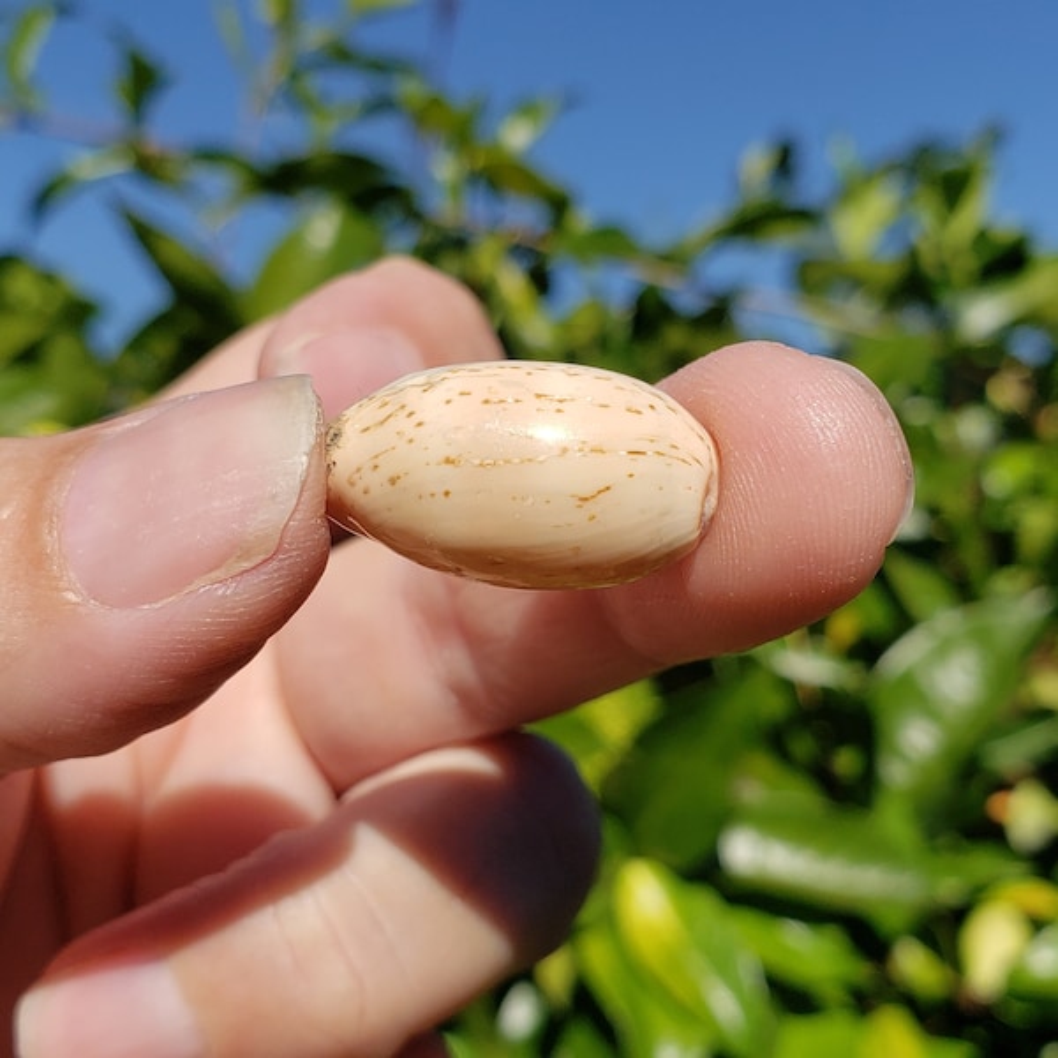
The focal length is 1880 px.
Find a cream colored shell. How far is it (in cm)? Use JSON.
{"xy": [524, 473], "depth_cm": 12.6}
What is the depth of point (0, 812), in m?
0.157
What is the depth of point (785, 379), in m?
0.130
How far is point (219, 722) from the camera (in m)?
0.181
